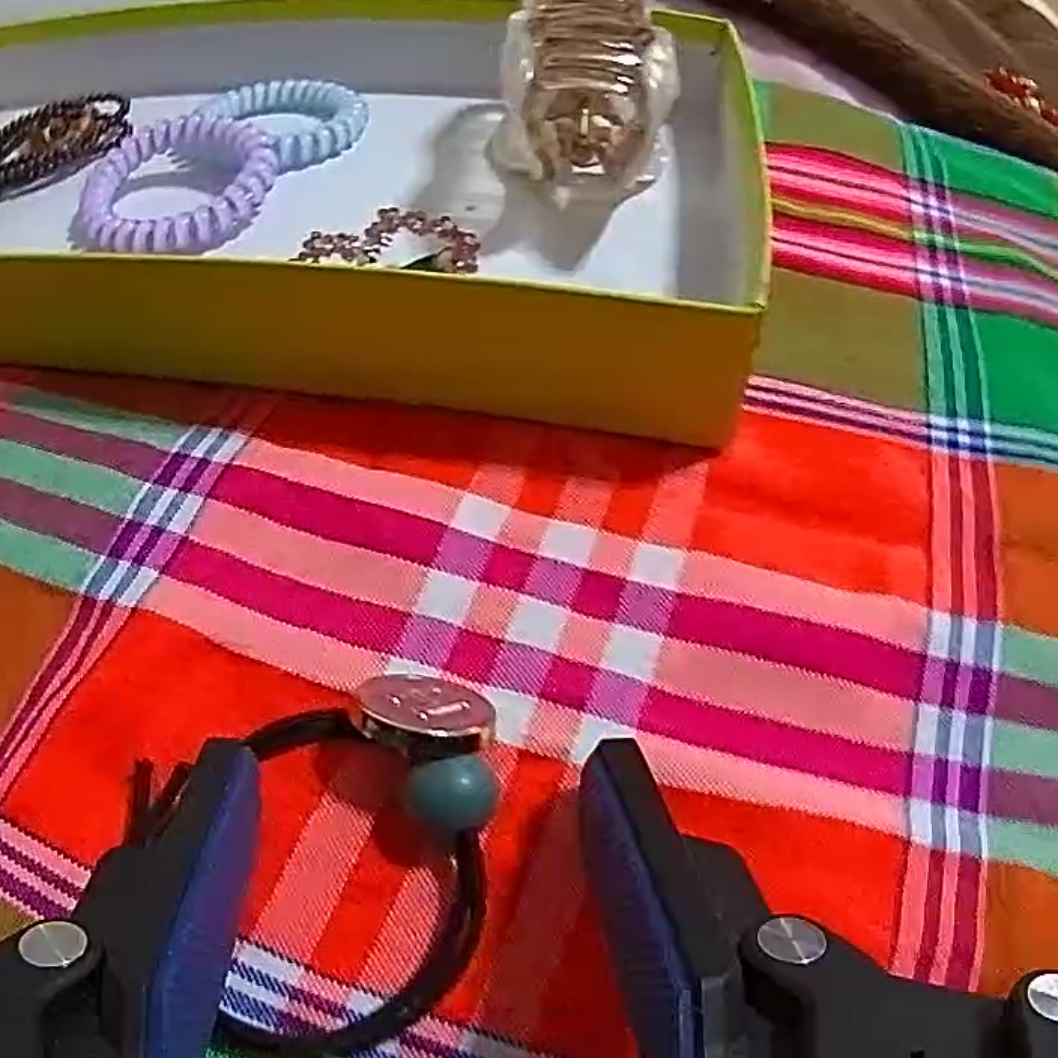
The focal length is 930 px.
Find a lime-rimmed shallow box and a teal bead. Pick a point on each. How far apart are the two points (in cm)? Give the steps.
Lime-rimmed shallow box: pixel (624, 322), depth ≈ 14.8 cm
Teal bead: pixel (448, 797), depth ≈ 11.9 cm
Offset across the image ≈ 7.6 cm
Depth offset = 14.8 − 11.9 = 2.9 cm
Straight-line distance = √(offset across the image² + depth offset²) = √(7.6² + 2.9²) = 8.1 cm
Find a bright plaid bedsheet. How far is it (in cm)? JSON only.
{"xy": [1024, 648], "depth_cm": 13.1}
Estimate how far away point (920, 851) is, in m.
0.113
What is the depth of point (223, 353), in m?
0.175
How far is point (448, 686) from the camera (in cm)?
13.6
